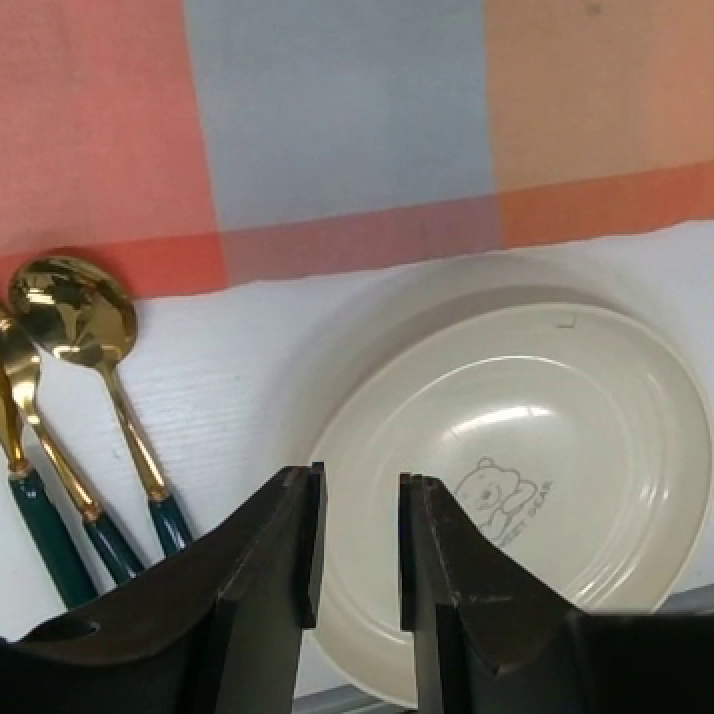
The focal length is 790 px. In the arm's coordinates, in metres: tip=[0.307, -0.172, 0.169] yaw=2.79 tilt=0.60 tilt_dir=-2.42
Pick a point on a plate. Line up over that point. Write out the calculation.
Plate: at (559, 417)
Spot straight below the gripper: (242, 303)
Gap right in the picture ≈ 0.134 m
Gap up in the picture ≈ -0.060 m
Picture right, in the arm's axes = (cos(yaw), sin(yaw)) = (cos(2.79), sin(2.79)) = (-0.939, 0.344)
Picture up, in the arm's axes = (-sin(yaw), cos(yaw)) = (-0.344, -0.939)
Move = gap right * picture right + gap up * picture up = 0.134 * (-0.939, 0.344) + (-0.060) * (-0.344, -0.939) = (-0.105, 0.102) m
New position = tip + move = (0.307, -0.172) + (-0.105, 0.102) = (0.202, -0.070) m
Length of the move = sqrt((-0.105)^2 + 0.102^2) = 0.146 m
Lined up to begin with (within 0.02 m)? 0.146 >= 0.02, so no
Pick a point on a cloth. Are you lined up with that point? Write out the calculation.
Cloth: at (203, 105)
Spot straight below the gripper: (242, 303)
Gap right in the picture ≈ -0.010 m
Gap up in the picture ≈ 0.069 m
Picture right, in the arm's axes = (cos(yaw), sin(yaw)) = (cos(2.79), sin(2.79)) = (-0.939, 0.344)
Picture up, in the arm's axes = (-sin(yaw), cos(yaw)) = (-0.344, -0.939)
Move = gap right * picture right + gap up * picture up = -0.010 * (-0.939, 0.344) + 0.069 * (-0.344, -0.939) = (-0.014, -0.068) m
New position = tip + move = (0.307, -0.172) + (-0.014, -0.068) = (0.293, -0.240) m
Length of the move = sqrt((-0.014)^2 + (-0.068)^2) = 0.069 m
Lined up (within 0.02 m)? 0.069 >= 0.02, so no
